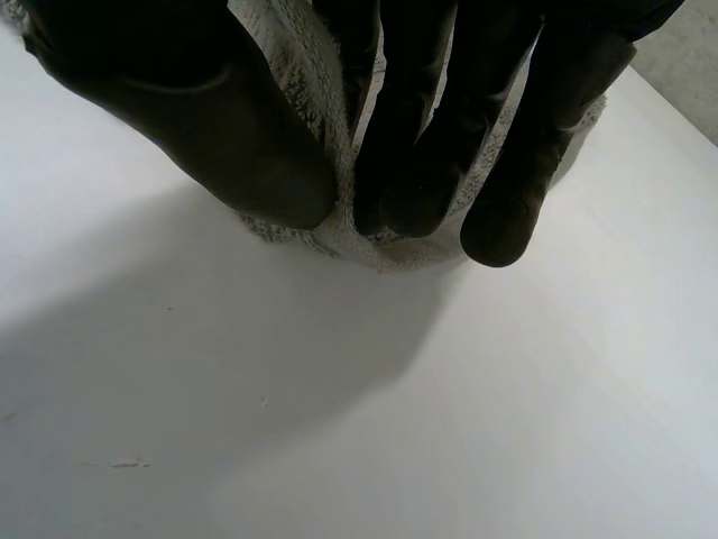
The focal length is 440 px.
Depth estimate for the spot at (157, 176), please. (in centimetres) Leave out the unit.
14.2

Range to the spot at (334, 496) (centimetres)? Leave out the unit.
11.4

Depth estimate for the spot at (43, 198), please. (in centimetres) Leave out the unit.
12.5

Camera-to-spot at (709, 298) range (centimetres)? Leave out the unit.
28.0

